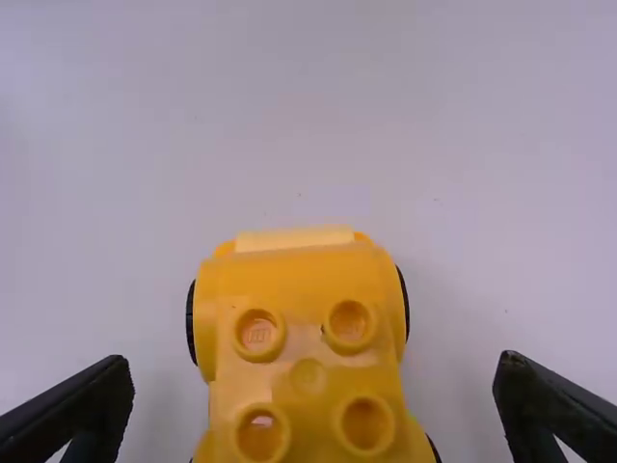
Aiming the tool tip at the studded yellow block at (299, 309) without moving forward requires 0.003 m to the left and 0.030 m up.
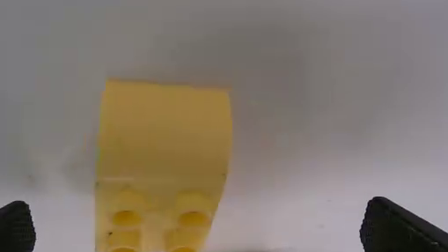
Aiming the tool tip at the yellow block at (165, 134) without moving forward requires 0.008 m to the left and 0.027 m up.
